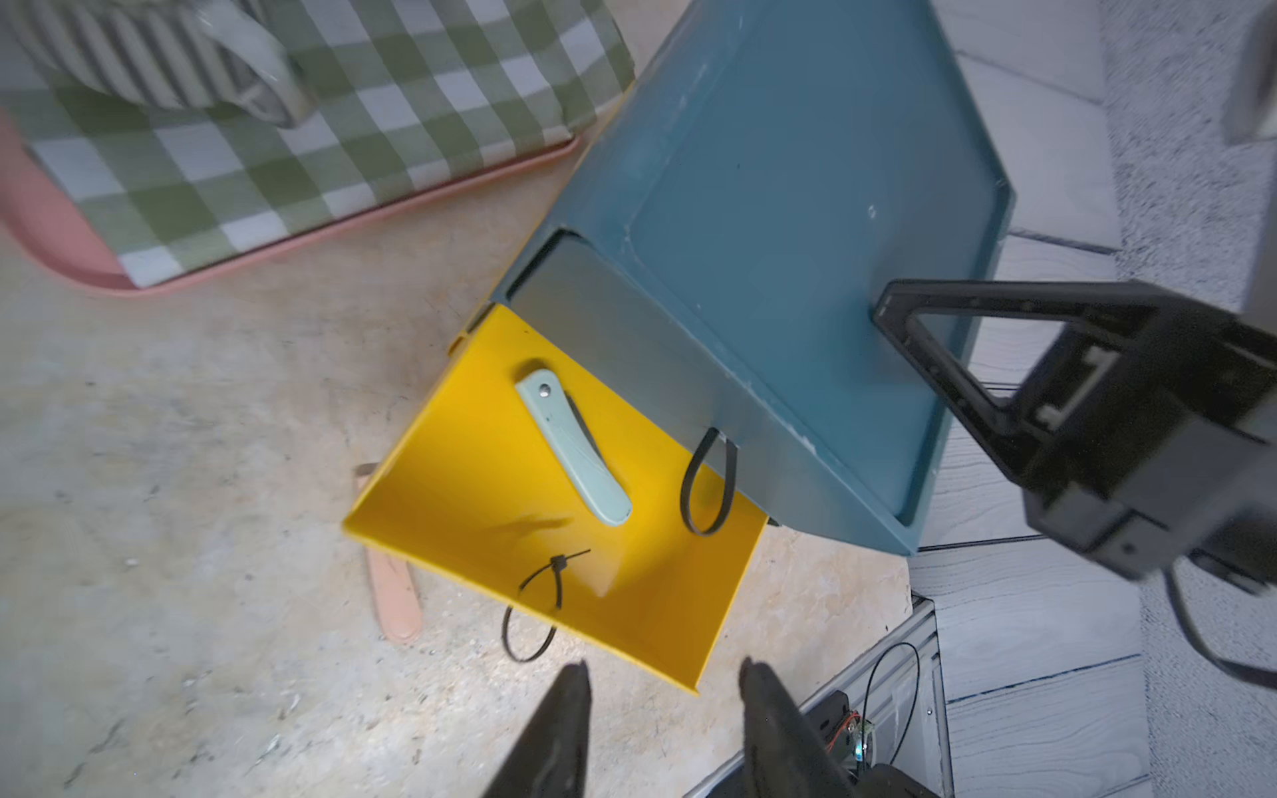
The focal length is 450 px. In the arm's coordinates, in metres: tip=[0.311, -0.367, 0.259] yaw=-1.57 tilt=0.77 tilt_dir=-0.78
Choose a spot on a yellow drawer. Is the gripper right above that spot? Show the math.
Yellow drawer: pixel (443, 504)
Going straight down, the gripper lands at: (472, 537)
Offset right in the picture: about -0.014 m
Offset up in the picture: about 0.018 m
Picture right, in the arm's axes = (cos(yaw), sin(yaw)) = (cos(-1.57), sin(-1.57)) = (0.001, -1.000)
Picture up, in the arm's axes = (-sin(yaw), cos(yaw)) = (1.000, 0.001)
Move = offset right * picture right + offset up * picture up = -0.014 * (0.001, -1.000) + 0.018 * (1.000, 0.001) = (0.018, 0.014) m
Target = tip + move = (0.311, -0.367) + (0.018, 0.014) = (0.329, -0.353) m
Length of the move = sqrt(0.018^2 + 0.014^2) = 0.023 m
Lined up (within 0.02 m)? 0.023 >= 0.02, so no
